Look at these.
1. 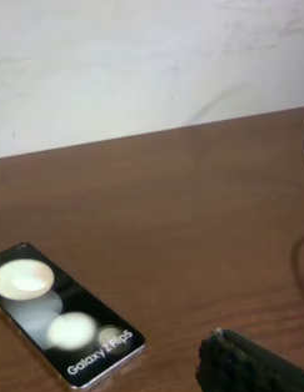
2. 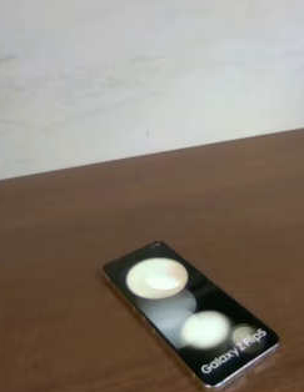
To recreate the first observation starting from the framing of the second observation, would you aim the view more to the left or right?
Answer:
right
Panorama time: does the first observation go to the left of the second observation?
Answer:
no
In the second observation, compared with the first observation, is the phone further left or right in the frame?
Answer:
right
